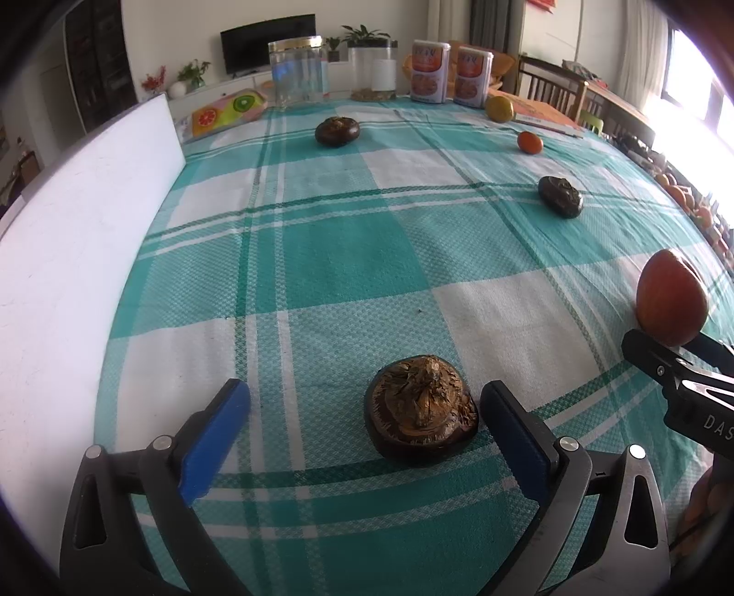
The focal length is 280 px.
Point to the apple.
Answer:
[670, 298]

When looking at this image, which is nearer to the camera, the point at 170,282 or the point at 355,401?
the point at 355,401

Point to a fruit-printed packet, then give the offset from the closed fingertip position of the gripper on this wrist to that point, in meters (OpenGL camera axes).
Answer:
(227, 110), offset (-0.203, 0.323, -0.184)

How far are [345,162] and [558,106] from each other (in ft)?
7.131

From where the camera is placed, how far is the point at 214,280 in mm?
151

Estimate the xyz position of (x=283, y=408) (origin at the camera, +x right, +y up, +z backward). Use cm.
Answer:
(-3.4, -4.4, -10.9)

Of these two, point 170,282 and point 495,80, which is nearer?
point 170,282

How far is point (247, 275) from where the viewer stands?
152 mm

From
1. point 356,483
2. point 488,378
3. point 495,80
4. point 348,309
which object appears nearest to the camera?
point 356,483

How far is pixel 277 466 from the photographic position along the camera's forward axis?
3.71 inches

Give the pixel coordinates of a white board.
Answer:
[69,257]

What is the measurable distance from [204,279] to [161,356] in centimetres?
5.4

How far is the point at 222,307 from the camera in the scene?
0.139 metres

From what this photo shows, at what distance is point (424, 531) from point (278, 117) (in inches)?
18.74

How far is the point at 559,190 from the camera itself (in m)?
0.187

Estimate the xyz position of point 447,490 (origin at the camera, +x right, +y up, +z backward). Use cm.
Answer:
(3.2, -7.1, -8.8)

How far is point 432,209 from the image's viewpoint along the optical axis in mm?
188

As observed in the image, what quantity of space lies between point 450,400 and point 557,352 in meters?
0.077

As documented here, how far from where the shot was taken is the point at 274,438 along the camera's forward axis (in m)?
0.101

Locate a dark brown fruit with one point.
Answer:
[420,413]

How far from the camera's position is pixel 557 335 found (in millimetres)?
126

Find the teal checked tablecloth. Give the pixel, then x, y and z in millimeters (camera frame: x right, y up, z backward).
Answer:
(349,257), at (-8, 26, -159)
